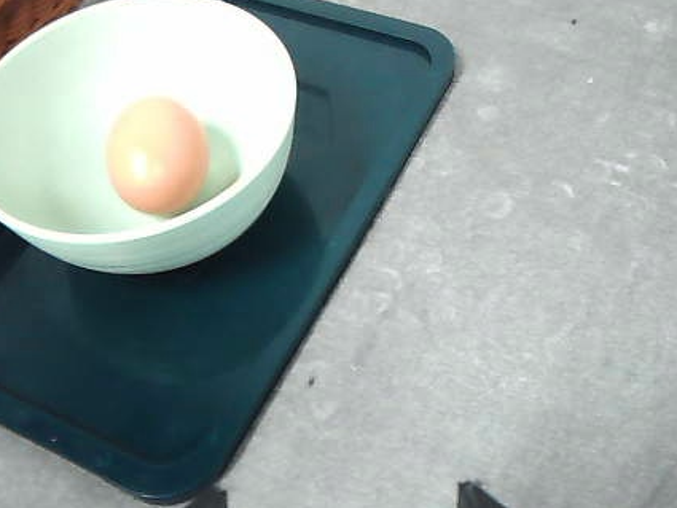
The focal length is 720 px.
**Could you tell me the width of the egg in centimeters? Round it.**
4 cm

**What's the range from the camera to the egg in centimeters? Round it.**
30 cm

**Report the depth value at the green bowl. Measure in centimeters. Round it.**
31 cm

